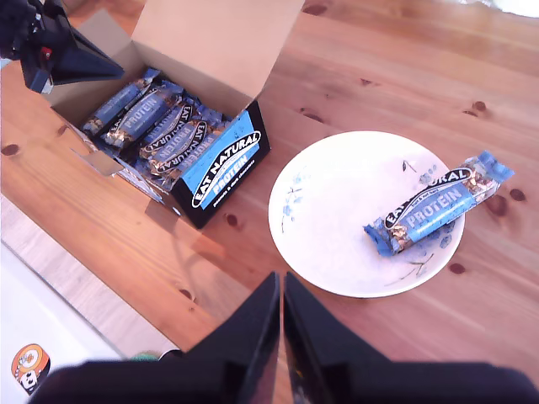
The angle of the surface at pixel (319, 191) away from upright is 78°.
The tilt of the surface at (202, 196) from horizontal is 90°.
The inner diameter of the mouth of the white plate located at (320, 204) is 183 millimeters.
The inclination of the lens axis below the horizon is 57°.
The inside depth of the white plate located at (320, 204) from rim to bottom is 31 millimeters.
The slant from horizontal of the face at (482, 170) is 9°.
